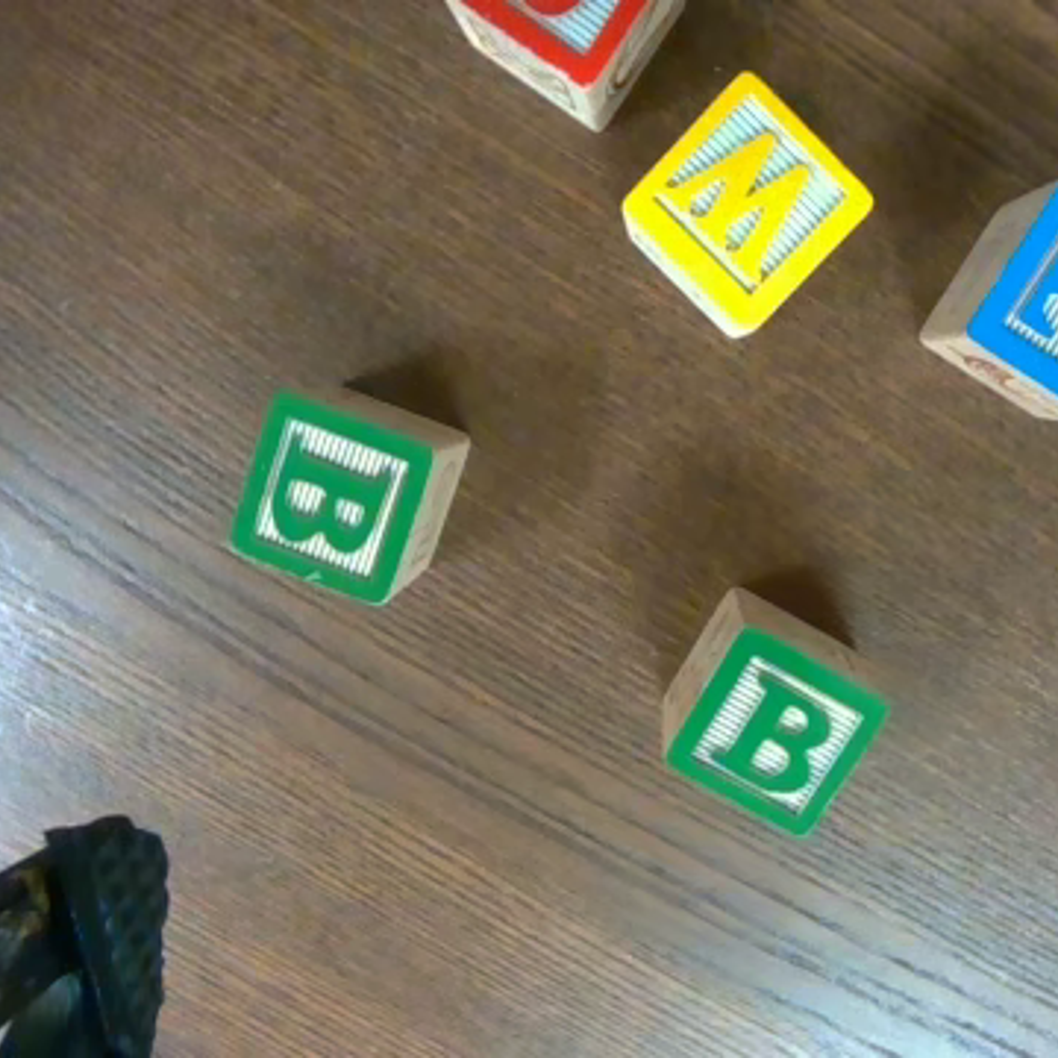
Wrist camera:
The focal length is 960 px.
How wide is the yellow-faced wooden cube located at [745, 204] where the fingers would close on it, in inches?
1.2 in
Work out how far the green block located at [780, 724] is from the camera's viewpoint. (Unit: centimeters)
16.7 cm
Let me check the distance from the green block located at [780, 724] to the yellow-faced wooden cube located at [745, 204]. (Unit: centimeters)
8.8 cm
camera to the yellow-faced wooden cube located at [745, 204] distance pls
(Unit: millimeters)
151 mm
